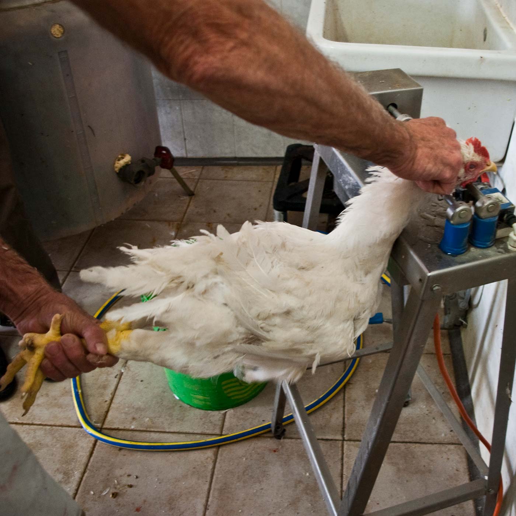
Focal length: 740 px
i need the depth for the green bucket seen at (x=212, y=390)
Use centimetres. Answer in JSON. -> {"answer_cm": 180.0}
